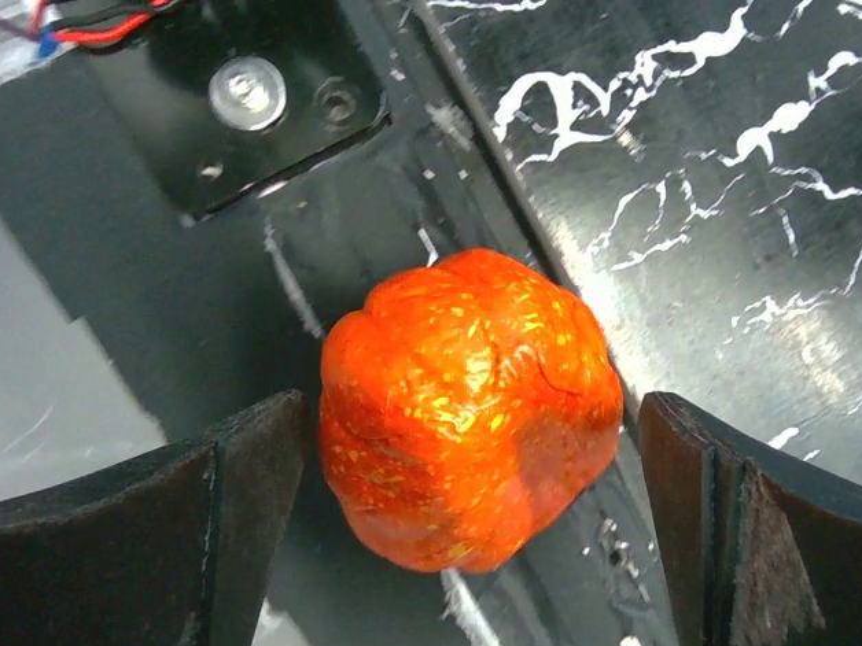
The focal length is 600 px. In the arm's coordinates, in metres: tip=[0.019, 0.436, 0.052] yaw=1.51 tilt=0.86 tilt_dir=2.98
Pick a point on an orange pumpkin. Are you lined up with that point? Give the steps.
Orange pumpkin: at (470, 405)
Spot straight below the gripper: (472, 403)
Gap right in the picture ~ -0.003 m
Gap up in the picture ~ 0.003 m
Picture right, in the arm's axes = (cos(yaw), sin(yaw)) = (cos(1.51), sin(1.51)) = (0.061, 0.998)
Picture up, in the arm's axes = (-sin(yaw), cos(yaw)) = (-0.998, 0.061)
Move = gap right * picture right + gap up * picture up = -0.003 * (0.061, 0.998) + 0.003 * (-0.998, 0.061) = (-0.003, -0.003) m
Target = tip + move = (0.019, 0.436) + (-0.003, -0.003) = (0.016, 0.433) m
Distance to move = sqrt((-0.003)**2 + (-0.003)**2) = 0.004 m
Lined up (within 0.02 m)? 0.004 < 0.02, so yes
